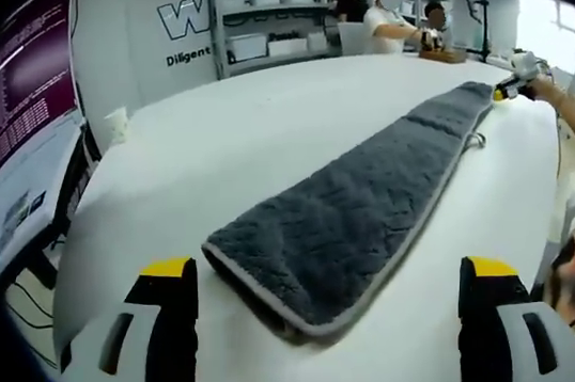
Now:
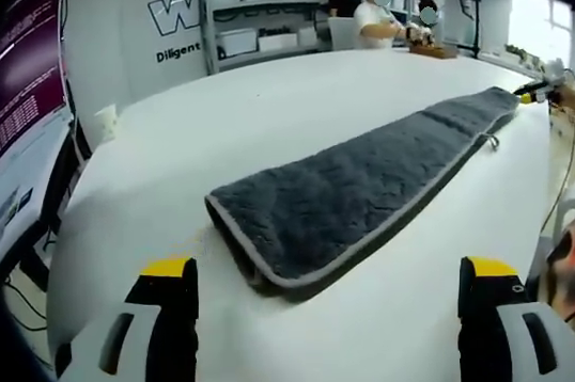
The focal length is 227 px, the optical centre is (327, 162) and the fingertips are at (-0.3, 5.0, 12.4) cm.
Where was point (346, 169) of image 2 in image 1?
[349, 189]
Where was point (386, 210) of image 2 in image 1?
[402, 231]
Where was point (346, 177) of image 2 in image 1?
[352, 199]
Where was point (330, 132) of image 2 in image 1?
[333, 141]
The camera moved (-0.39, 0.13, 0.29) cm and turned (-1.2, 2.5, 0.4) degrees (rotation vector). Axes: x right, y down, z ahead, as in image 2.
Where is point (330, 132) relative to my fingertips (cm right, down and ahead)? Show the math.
In image 1: (333, 141)
Lens distortion: small
With the camera's turn undone = (333, 141) rotated by (1.2, -2.5, -0.4) degrees = (323, 136)
Disparity in x = 323 − 330 = -7 px, too small to triangulate
Estimated depth ≈ 33.5 cm
Right of the camera = (x − centre x) × depth / focal length = (330 − 327) × 33.5 / 227 = 0.4 cm
Down from the camera = (y − centre y) × depth / focal length = (132 − 162) × 33.5 / 227 = -4.4 cm
Offset = (right, down, depth) − fingertips = (0.4, -4.4, 33.5) − (-0.3, 5.0, 12.4) = (0.7, -9.4, 21.1) cm
Between the fingers? no
